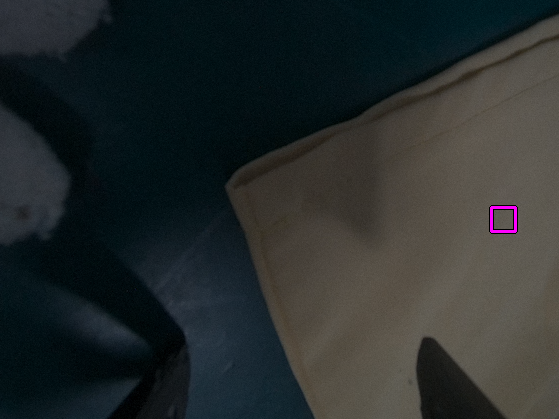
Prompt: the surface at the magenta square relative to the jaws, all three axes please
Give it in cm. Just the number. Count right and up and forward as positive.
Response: [8.8, 0.5, 5.8]

